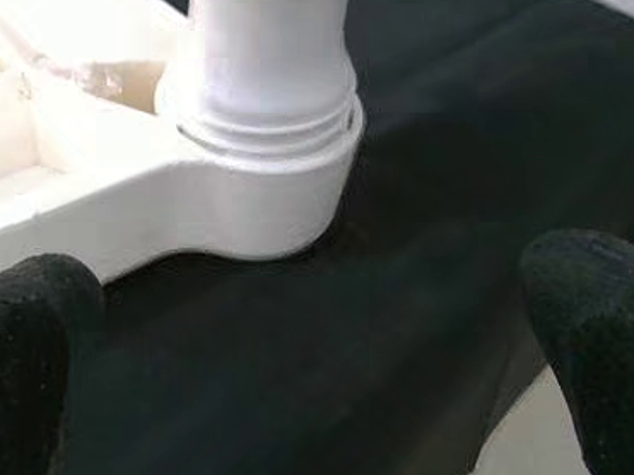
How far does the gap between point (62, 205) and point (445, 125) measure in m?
0.168

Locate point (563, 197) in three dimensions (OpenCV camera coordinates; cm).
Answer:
(9.2, -1.5, 27.0)

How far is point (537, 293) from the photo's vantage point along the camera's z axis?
0.098 meters

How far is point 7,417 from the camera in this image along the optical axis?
0.067 m

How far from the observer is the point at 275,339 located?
0.659 feet

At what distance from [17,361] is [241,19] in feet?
0.373

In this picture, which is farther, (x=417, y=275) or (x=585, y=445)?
(x=417, y=275)

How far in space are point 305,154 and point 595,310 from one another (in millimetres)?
118

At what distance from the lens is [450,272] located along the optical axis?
231 millimetres

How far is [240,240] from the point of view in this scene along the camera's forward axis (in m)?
0.210

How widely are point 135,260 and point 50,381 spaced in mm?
122

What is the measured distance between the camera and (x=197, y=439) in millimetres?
176

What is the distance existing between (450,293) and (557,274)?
13.3 cm

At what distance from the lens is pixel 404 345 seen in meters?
0.210

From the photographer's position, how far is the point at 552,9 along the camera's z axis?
0.385 m

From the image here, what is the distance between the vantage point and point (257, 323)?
0.665 feet

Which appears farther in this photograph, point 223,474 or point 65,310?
point 223,474

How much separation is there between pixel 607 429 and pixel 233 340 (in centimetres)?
12.9

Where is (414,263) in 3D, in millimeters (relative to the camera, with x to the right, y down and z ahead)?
(31, 8, 231)

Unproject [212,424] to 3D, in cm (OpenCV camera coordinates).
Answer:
(-2.7, 4.8, 18.0)
